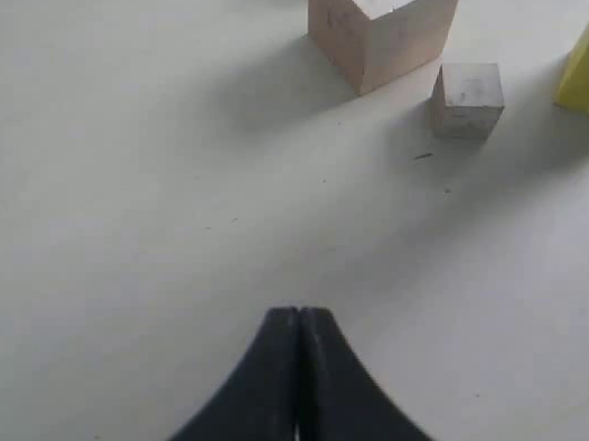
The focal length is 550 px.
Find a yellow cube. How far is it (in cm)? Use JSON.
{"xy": [585, 92], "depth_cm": 40.1}
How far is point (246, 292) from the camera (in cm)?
36.1
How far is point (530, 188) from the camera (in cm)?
39.4
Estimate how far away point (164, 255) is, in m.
0.373
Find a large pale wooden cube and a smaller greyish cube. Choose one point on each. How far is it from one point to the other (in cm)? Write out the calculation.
Large pale wooden cube: pixel (381, 13), depth ≈ 36.5 cm
Smaller greyish cube: pixel (468, 97), depth ≈ 38.4 cm
Difference across the image ≈ 8.2 cm
Depth difference = 38.4 − 36.5 = 1.9 cm
Distance = √(difference across the image² + depth difference²) = √(8.2² + 1.9²) = 8.4 cm
